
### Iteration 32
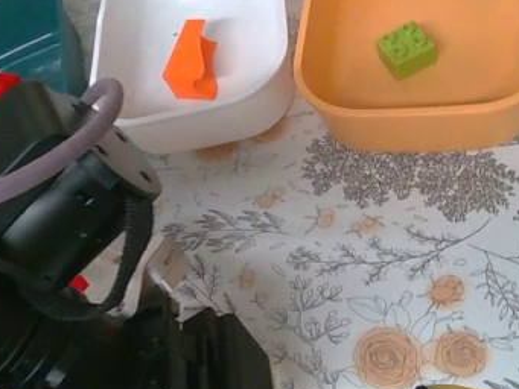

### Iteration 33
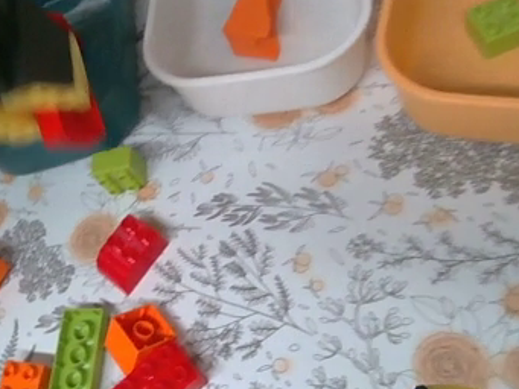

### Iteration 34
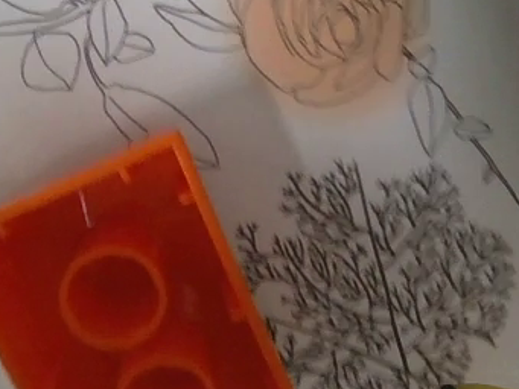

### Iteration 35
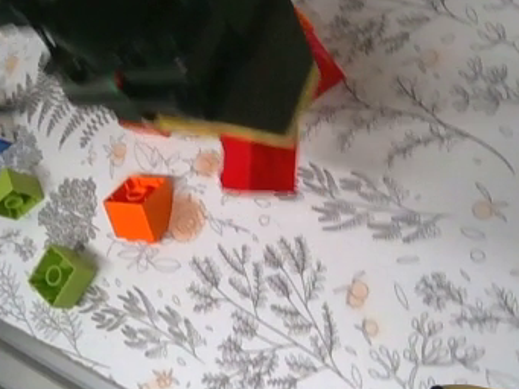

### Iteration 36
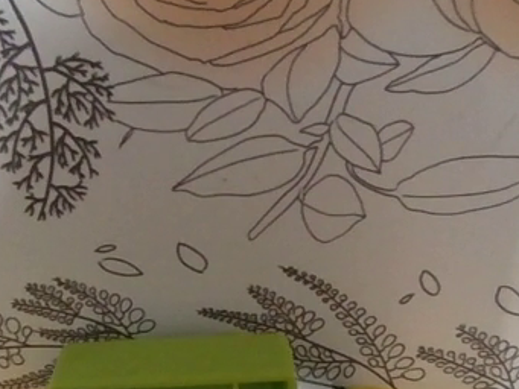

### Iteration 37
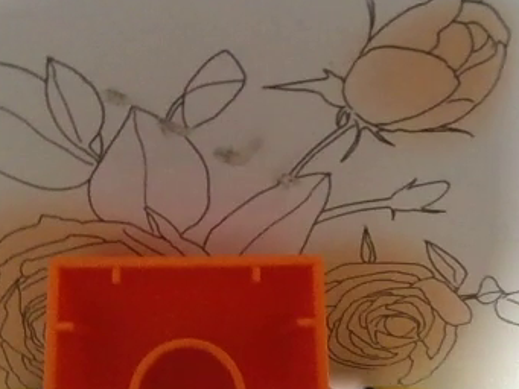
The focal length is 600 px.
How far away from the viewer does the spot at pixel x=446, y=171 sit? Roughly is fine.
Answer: ~8 centimeters
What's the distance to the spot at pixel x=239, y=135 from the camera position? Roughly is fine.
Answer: ~7 centimeters
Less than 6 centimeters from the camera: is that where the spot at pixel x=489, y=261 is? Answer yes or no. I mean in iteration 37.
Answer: no
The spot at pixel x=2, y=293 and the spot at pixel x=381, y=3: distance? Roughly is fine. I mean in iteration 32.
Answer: ~40 centimeters
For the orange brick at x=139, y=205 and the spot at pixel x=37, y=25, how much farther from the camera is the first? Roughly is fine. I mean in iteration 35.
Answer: ~17 centimeters
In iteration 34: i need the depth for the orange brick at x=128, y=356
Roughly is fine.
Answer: ~8 centimeters
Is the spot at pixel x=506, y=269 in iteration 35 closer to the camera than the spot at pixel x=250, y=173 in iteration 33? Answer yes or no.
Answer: yes
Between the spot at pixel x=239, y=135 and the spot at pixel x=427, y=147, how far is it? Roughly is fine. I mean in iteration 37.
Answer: ~2 centimeters
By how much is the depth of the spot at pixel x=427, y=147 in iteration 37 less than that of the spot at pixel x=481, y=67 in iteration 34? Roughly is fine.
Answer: 2 centimeters
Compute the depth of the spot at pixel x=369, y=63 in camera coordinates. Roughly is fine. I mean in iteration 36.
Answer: ~8 centimeters
